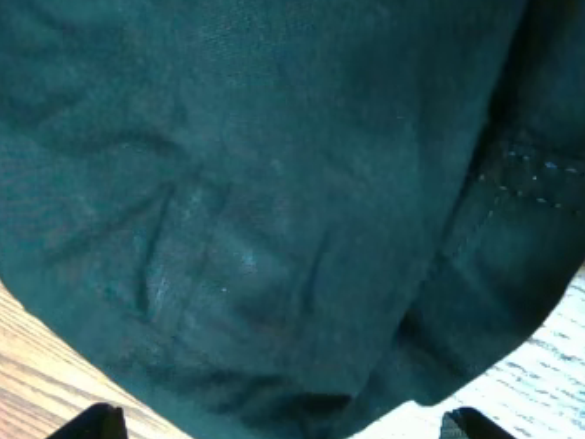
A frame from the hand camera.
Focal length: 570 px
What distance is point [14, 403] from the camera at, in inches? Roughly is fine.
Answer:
Somewhere near 10 in.
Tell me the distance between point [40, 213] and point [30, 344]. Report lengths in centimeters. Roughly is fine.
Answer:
~8 cm
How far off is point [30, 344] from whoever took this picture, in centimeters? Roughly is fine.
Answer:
Around 23 cm.
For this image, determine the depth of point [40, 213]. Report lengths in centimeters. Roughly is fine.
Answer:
That's 17 cm.
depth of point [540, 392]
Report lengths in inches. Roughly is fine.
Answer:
Depth: 5 in.
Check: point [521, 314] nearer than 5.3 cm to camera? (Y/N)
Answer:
N
